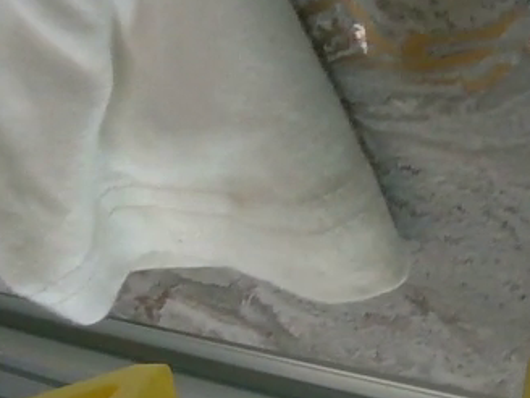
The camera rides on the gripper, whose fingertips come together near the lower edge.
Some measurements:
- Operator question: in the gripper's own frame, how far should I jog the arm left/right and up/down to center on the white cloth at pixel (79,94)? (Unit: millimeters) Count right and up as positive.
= -53, 29
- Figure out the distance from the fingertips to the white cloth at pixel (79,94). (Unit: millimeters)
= 78
